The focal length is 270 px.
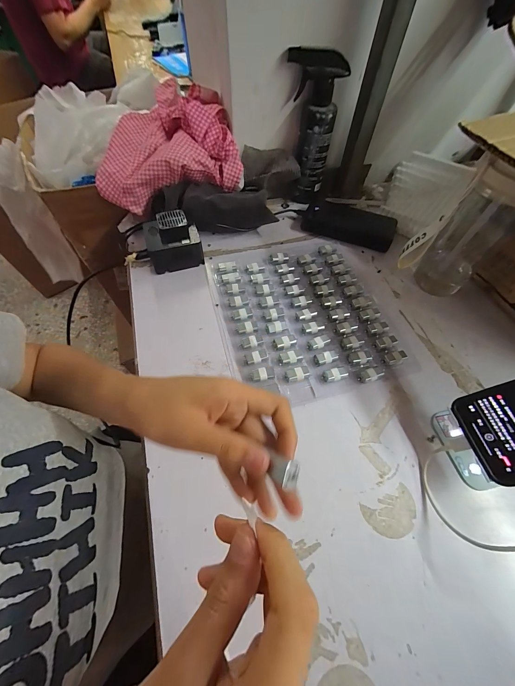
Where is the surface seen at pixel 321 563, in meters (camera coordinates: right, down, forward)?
(0.058, 0.199, 0.241)

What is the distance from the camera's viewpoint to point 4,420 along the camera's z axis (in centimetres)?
19.3

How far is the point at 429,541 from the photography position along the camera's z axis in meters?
0.252

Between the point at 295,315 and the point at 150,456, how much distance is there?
247 mm

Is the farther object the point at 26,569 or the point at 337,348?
the point at 337,348

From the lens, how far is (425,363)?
343mm

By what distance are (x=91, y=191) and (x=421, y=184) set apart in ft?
1.966

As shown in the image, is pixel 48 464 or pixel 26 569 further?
pixel 48 464

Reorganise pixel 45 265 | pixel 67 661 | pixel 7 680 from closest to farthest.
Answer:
pixel 7 680
pixel 67 661
pixel 45 265

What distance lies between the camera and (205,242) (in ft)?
1.497

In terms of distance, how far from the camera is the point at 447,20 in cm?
40.5

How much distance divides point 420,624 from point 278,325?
310mm

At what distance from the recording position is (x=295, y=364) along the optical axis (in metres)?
0.335

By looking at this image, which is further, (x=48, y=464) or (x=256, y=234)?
(x=256, y=234)

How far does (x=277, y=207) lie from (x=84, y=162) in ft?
1.110

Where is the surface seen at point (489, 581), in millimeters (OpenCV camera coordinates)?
(205, 211, 238)

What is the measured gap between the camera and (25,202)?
0.531 meters

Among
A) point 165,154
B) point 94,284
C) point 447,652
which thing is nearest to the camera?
point 447,652

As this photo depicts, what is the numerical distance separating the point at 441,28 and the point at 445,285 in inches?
15.55

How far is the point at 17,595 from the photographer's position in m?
0.158

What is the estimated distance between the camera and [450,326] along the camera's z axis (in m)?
0.386

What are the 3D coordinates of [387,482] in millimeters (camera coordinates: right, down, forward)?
(134, 144, 277)
